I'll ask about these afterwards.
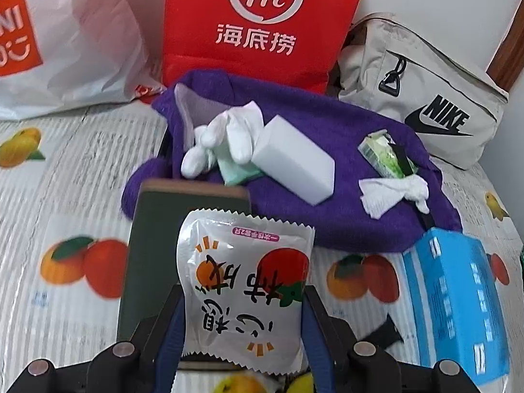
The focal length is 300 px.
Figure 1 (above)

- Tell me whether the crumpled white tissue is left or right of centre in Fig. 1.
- Right
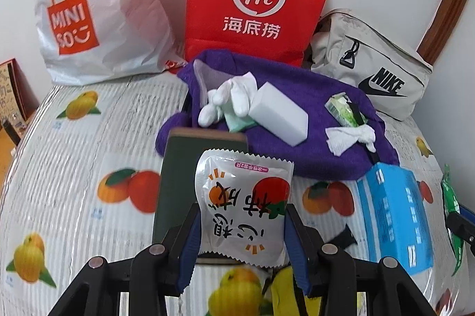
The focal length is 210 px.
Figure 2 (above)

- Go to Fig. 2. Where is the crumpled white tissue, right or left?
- Right
